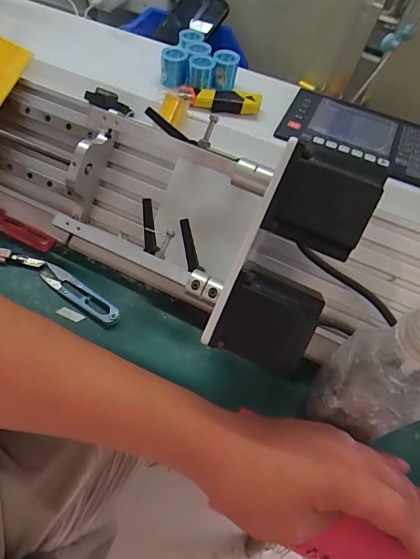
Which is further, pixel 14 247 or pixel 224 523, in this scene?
pixel 224 523

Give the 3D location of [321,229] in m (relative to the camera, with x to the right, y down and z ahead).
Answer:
(0.063, -0.029, 0.236)

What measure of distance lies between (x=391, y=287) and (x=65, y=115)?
34.0 cm

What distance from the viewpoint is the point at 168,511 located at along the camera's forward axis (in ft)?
3.039

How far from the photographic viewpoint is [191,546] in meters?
0.897

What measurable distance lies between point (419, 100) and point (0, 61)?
0.598 metres

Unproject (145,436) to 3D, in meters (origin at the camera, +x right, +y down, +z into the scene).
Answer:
(-0.043, 0.102, 0.266)

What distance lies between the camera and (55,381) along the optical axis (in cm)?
25.7

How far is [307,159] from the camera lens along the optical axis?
0.769 feet

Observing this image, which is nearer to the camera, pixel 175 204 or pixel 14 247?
pixel 175 204

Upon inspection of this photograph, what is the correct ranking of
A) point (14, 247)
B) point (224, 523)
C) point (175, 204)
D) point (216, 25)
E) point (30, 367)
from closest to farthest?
point (30, 367) → point (175, 204) → point (14, 247) → point (216, 25) → point (224, 523)

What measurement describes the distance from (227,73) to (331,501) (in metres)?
0.369

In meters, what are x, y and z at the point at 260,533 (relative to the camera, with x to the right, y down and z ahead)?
(0.031, 0.159, 0.266)

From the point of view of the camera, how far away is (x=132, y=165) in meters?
0.379

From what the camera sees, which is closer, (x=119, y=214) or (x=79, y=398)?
(x=79, y=398)

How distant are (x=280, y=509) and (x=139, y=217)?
10.23 inches

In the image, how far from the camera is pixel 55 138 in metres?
0.393

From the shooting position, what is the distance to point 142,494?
36.76 inches

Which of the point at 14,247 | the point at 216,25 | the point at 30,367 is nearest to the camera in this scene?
the point at 30,367

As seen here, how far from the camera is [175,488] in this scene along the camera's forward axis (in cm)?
94.3

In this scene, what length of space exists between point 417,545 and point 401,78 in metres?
0.588

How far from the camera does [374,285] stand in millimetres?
351

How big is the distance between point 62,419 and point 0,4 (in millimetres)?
511
